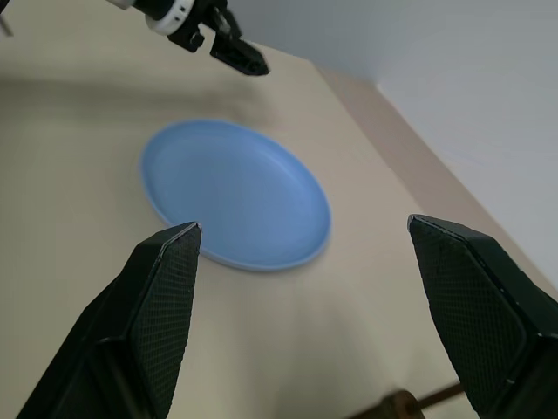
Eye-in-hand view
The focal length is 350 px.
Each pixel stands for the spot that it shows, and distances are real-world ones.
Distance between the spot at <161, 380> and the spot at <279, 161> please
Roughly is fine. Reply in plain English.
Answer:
distance from the spot at <161, 380> to the spot at <279, 161> is roughly 35 centimetres
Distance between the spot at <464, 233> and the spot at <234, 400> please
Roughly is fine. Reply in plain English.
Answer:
distance from the spot at <464, 233> to the spot at <234, 400> is roughly 20 centimetres
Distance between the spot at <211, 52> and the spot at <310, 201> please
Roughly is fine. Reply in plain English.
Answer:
distance from the spot at <211, 52> to the spot at <310, 201> is roughly 20 centimetres
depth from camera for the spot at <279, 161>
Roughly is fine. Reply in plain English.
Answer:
Looking through the camera, the spot at <279, 161> is about 41 centimetres away.
